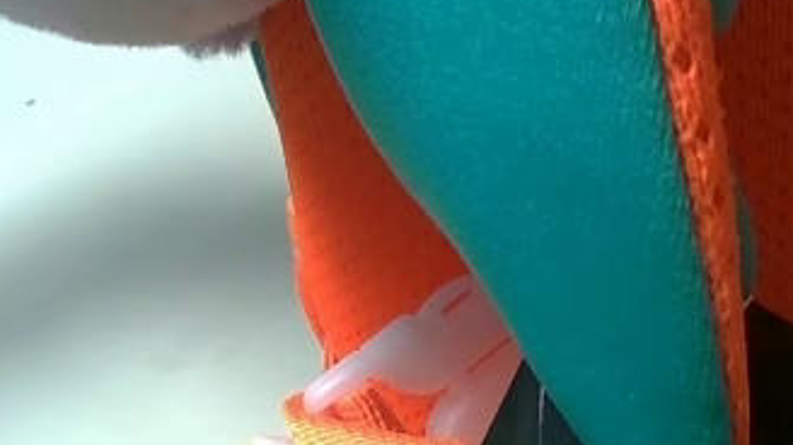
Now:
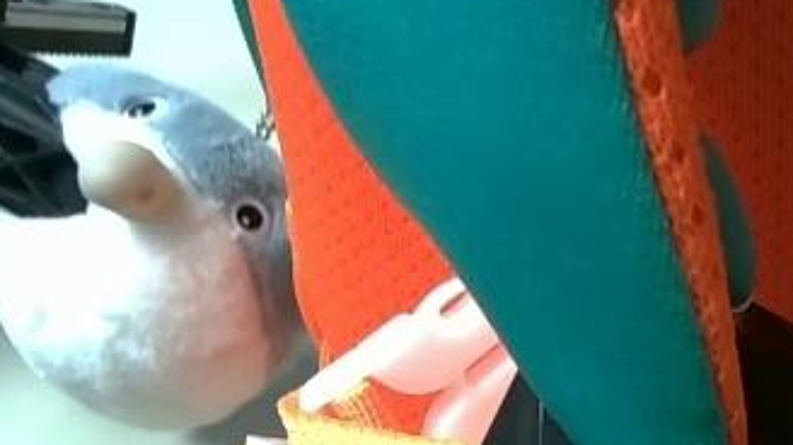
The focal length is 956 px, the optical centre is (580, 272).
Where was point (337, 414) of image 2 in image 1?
[340, 415]
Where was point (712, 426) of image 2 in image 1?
[716, 422]
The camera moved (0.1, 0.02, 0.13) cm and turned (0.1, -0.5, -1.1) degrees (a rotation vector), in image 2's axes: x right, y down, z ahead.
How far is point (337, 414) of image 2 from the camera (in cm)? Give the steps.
Same point in image 1: (340, 415)
Lens distortion: small
With the camera's turn undone = (340, 415) rotated by (-0.1, 0.5, 1.1) degrees = (346, 412)
Parallax in x = 346 − 337 = 9 px, too small to triangulate
Depth ≈ 13.3 cm
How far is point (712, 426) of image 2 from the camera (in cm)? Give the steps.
Same point in image 1: (716, 422)
Lens distortion: small
With the camera's turn undone = (716, 422) rotated by (-0.1, 0.5, 1.1) degrees = (722, 427)
Parallax in x = 722 − 712 = 10 px
Pixels from centre = 722 − 580 = 142 px
Depth = (focal length × move right − pixels from centre × move ahead) ÷ parallax = (956 × 0.1 − 142 × 0.13) ÷ 10 = (95.6 − 18.46) ÷ 10 = 77.14 ÷ 10 = 7.7 cm
